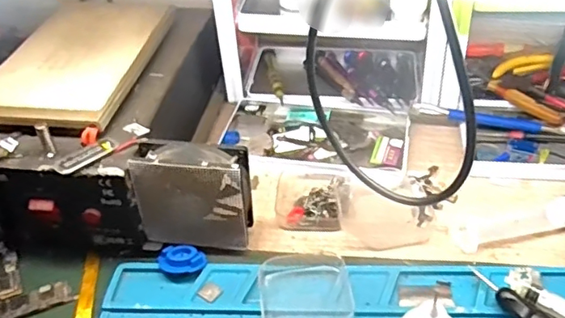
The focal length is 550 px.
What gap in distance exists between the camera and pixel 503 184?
482 millimetres

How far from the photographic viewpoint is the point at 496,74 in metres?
0.55

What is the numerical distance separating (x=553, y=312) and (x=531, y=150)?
7.45 inches

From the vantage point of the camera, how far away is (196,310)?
400 mm

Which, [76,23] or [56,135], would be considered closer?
[56,135]

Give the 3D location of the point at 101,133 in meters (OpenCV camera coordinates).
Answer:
(-0.133, -0.019, 0.415)

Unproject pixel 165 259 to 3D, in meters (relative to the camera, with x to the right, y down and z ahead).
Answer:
(-0.089, 0.076, 0.427)

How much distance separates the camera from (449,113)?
1.741 feet

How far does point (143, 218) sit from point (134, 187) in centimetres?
3.4

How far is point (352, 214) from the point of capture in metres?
0.46

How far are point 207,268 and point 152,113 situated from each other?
129 millimetres

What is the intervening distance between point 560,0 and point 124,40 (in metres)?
0.40

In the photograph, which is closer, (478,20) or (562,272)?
(562,272)

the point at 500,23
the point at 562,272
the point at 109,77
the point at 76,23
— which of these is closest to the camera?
the point at 562,272

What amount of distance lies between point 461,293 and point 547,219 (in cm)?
11.1

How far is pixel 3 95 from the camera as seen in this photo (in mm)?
443

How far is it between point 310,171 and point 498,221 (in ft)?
0.55

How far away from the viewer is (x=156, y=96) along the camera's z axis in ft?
1.51

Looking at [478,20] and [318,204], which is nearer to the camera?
[318,204]

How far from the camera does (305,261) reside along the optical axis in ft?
1.38

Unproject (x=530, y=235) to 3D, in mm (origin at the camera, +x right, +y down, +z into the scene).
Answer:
(201, 62, 435)

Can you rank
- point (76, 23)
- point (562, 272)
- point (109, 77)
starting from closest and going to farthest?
point (562, 272) < point (109, 77) < point (76, 23)

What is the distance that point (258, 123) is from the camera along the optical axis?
0.57 meters
